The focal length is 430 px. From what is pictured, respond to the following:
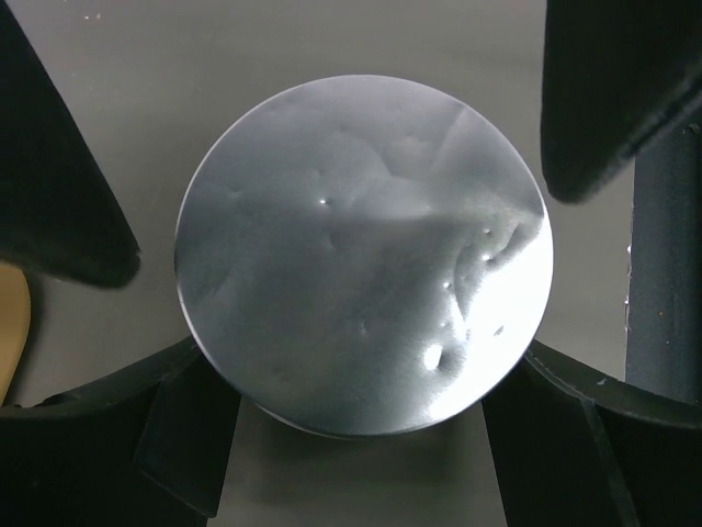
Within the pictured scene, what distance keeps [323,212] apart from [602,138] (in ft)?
0.176

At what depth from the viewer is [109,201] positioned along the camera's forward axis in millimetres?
89

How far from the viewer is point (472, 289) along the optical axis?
0.294ft

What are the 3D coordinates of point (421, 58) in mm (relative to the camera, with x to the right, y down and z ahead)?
(28, -87, 181)

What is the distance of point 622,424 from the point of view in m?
0.061

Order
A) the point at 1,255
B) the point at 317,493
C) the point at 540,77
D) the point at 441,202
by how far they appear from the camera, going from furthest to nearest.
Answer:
1. the point at 540,77
2. the point at 317,493
3. the point at 441,202
4. the point at 1,255

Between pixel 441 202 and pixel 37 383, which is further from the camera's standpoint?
pixel 37 383

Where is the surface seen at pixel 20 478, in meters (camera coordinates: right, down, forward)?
(-0.043, 0.027, 0.054)

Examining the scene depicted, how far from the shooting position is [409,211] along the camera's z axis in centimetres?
9.3

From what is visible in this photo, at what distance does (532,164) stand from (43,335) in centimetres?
19.4

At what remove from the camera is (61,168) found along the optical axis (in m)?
0.076

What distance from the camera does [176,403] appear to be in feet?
0.294

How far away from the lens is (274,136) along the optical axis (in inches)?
3.85

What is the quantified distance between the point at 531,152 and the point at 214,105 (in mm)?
130

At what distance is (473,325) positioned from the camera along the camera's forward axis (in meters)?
0.088

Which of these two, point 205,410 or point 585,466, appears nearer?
point 585,466

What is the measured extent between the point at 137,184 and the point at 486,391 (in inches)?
5.91
